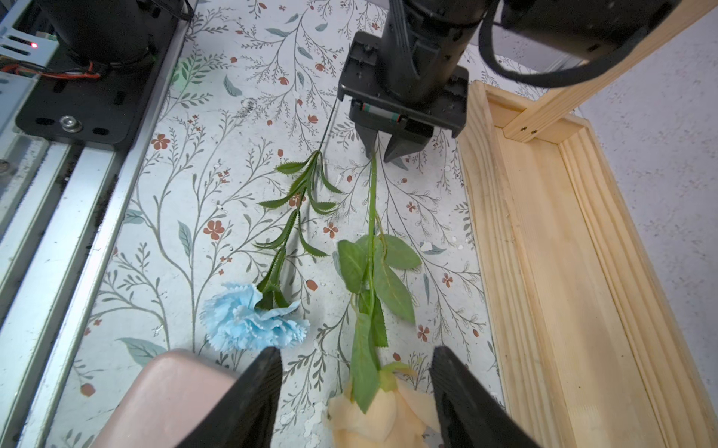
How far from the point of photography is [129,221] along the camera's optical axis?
202 millimetres

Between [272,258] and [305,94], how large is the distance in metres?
0.192

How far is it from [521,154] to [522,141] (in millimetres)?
27

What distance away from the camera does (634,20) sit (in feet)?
0.383

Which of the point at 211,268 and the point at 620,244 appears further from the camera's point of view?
the point at 620,244

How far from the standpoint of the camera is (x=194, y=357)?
6.62 inches

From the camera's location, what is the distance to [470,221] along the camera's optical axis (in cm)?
32.4

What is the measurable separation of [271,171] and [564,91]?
1.242 feet

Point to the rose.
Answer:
(373, 416)

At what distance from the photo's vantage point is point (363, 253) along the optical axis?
251 mm

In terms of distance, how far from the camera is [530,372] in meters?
0.241

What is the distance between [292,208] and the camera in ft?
0.822

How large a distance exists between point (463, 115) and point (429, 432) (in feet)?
0.832

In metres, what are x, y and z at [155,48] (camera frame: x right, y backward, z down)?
(-0.200, -0.249, -0.158)

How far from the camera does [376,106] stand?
0.187 m

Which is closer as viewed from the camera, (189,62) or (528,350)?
(528,350)

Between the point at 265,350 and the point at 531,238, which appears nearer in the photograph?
the point at 265,350

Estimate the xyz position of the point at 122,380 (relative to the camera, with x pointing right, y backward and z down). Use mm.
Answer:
(-159, -170, 103)
